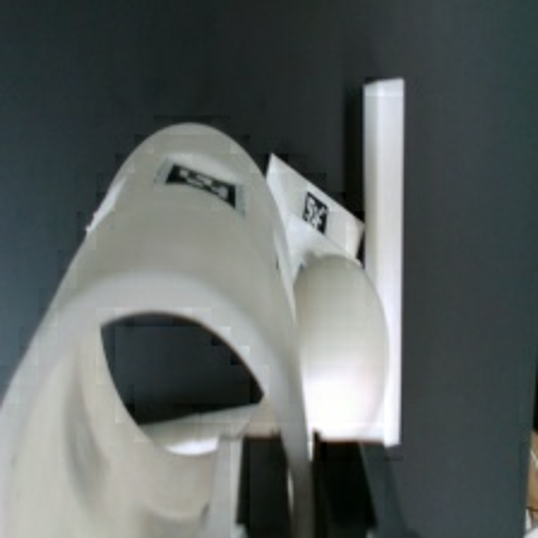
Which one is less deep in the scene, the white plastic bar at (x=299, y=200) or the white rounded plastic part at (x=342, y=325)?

The white rounded plastic part

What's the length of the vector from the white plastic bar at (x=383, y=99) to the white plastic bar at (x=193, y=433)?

21.5 centimeters

